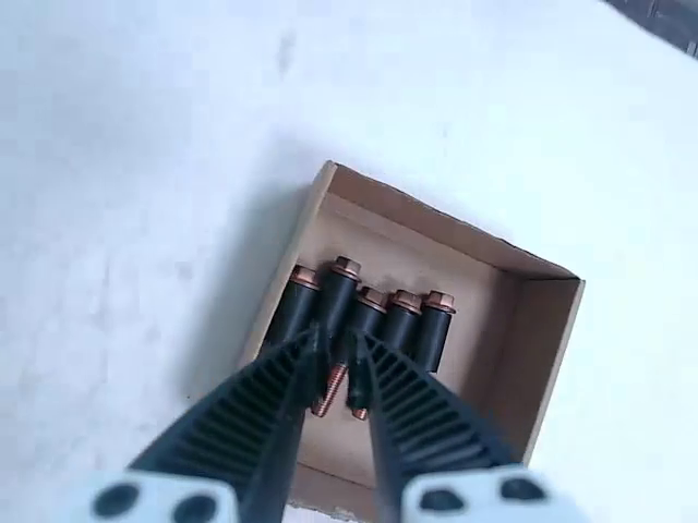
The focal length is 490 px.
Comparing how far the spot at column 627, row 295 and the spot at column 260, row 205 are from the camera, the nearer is the spot at column 260, row 205.
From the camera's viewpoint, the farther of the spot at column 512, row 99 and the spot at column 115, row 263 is the spot at column 512, row 99.
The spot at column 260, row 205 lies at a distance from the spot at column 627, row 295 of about 241 millimetres.
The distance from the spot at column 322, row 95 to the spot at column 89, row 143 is 123 millimetres.
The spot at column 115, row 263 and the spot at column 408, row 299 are 152 millimetres apart.
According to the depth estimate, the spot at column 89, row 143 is 248 millimetres from the camera.
